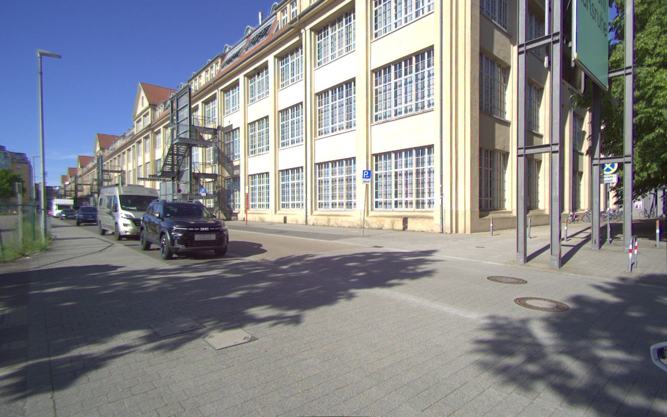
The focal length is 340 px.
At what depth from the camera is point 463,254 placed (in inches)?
424

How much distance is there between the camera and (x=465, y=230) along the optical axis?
17889 millimetres

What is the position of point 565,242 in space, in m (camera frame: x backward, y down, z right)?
(-12.97, 1.14, 8.71)

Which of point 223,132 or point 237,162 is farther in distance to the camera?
point 223,132

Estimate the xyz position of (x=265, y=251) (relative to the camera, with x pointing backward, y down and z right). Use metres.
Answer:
(-11.22, 1.27, -2.33)

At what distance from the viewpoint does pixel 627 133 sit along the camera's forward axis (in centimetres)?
1399

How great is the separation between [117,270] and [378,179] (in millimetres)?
16651

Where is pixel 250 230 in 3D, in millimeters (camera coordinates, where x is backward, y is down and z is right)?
(-20677, 1111, -5133)

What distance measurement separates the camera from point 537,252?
10854 millimetres

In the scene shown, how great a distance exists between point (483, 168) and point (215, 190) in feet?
108

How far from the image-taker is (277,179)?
31700mm

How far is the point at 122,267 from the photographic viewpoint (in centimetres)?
814

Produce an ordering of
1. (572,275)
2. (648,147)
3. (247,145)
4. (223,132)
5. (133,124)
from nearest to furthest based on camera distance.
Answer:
(572,275) → (648,147) → (247,145) → (223,132) → (133,124)

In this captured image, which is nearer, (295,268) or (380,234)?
(295,268)

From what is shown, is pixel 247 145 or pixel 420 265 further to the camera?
pixel 247 145

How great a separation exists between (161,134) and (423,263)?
60538mm

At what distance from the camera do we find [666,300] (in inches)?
228

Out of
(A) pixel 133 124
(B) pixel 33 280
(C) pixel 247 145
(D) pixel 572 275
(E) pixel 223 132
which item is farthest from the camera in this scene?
(A) pixel 133 124

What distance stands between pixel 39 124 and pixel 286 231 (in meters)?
11.2

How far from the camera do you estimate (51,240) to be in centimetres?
1420

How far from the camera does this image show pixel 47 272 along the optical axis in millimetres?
7487

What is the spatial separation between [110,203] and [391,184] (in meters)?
14.9

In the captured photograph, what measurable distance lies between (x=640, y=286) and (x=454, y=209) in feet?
37.1
